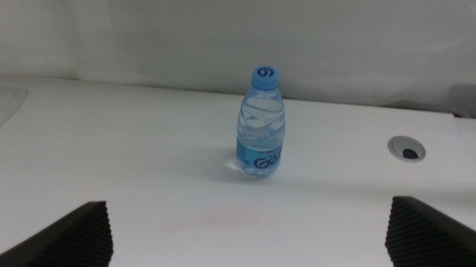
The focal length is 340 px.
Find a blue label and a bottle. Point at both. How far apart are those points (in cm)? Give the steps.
Blue label: at (256, 159), depth ≈ 45.6 cm
Bottle: at (262, 125), depth ≈ 42.7 cm
Gap across the image ≈ 4.5 cm
Depth gap = 45.6 - 42.7 = 2.9 cm
Straight-line distance = √(gap across the image² + depth gap²) = √(4.5² + 2.9²) = 5.4 cm
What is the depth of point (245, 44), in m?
0.572
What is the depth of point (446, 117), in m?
0.590
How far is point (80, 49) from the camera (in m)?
0.591
